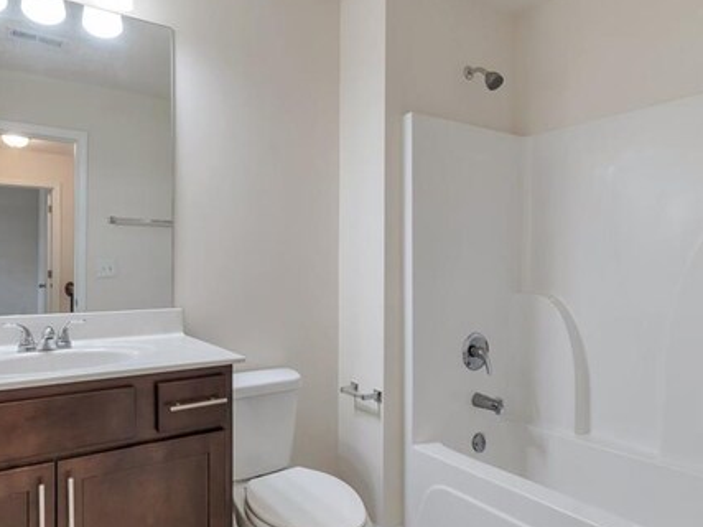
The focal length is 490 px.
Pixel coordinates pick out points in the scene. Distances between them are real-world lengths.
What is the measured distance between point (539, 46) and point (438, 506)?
217 centimetres

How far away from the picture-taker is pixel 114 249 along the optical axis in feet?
5.54

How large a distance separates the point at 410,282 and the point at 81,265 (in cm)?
127

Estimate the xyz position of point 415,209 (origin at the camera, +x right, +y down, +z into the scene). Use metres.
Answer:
(0.25, -0.22, 2.08)

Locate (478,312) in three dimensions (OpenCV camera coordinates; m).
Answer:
(0.56, 0.22, 2.32)

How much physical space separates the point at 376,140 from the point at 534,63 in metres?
1.05

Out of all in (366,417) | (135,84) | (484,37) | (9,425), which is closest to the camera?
(9,425)

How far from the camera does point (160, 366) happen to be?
1235 mm

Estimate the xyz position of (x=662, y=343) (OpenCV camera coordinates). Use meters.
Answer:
(1.19, 0.31, 2.09)

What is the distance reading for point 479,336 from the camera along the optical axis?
231cm

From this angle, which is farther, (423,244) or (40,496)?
(423,244)

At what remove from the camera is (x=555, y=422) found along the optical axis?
2.31 meters

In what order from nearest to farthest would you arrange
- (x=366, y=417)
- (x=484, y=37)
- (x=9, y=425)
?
(x=9, y=425), (x=366, y=417), (x=484, y=37)

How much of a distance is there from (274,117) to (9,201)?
106 cm

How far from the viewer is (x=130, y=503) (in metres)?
1.18

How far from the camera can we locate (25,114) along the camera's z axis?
152cm

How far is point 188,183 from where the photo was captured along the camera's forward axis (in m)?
1.83

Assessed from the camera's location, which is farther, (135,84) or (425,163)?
(425,163)

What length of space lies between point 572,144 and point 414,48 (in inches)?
33.7

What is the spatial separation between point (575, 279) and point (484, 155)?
2.26 feet

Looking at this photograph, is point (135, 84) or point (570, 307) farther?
point (570, 307)

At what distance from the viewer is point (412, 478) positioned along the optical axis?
6.67 feet

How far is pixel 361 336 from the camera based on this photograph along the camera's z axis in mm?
2144
